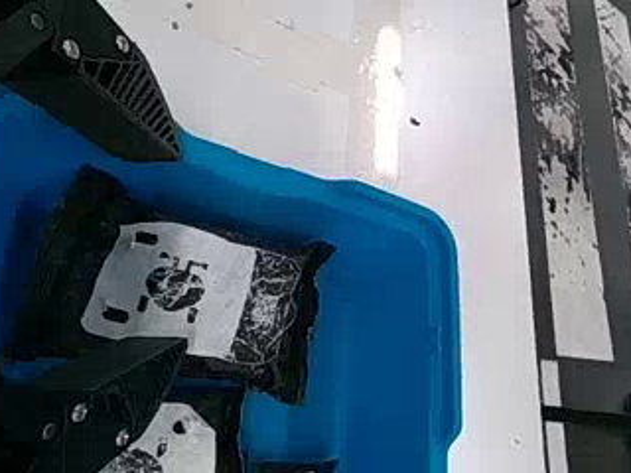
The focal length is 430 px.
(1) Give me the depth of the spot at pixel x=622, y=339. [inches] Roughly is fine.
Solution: ~71 in
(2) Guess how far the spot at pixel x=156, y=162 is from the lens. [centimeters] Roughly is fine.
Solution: ~18 cm
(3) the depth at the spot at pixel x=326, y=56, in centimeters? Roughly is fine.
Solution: ~33 cm
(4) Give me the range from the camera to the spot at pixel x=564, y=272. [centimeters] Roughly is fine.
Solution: ~170 cm
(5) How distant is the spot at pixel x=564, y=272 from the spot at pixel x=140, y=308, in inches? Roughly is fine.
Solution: ~73 in
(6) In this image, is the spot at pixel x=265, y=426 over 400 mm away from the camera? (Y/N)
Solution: N
